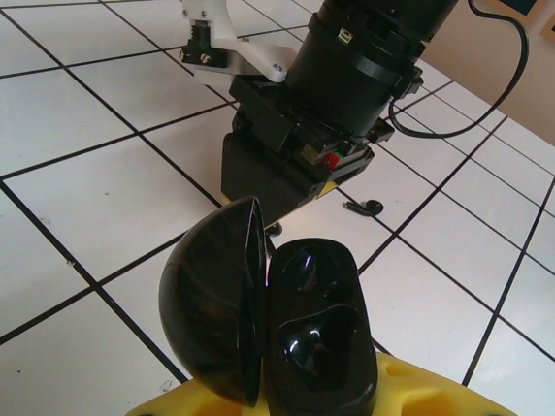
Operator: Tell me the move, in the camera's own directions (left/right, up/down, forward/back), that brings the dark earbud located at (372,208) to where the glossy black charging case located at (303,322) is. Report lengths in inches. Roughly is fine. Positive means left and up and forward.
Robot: +2, -2, -10
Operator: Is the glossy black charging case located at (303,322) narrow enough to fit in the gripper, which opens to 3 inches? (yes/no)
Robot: yes
